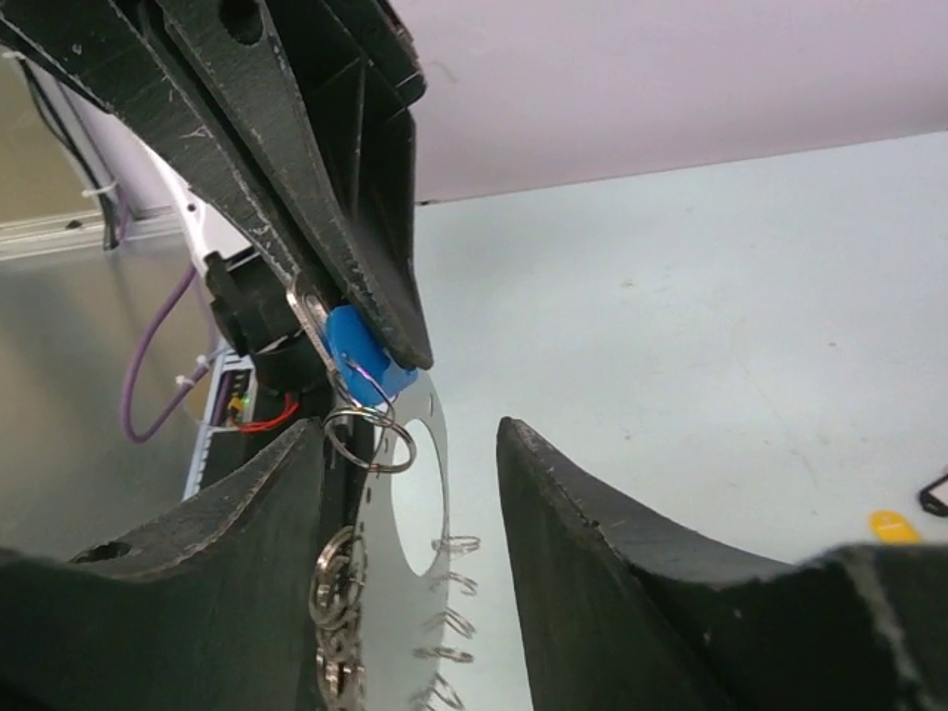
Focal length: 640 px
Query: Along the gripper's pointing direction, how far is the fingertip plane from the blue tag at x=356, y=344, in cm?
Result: 0.7 cm.
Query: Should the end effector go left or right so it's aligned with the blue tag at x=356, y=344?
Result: Left.
